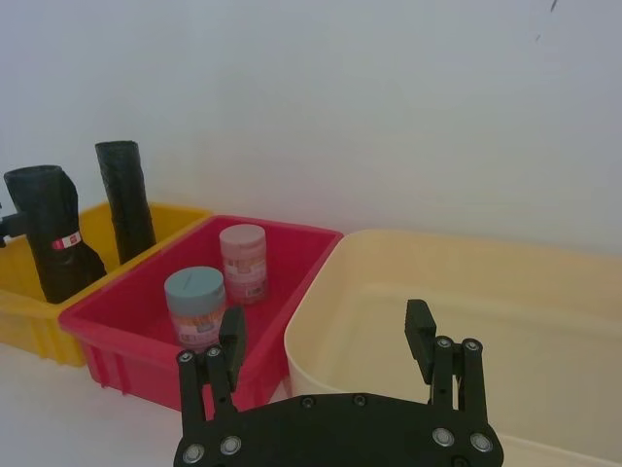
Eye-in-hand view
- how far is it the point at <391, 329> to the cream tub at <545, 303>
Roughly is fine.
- 17 centimetres
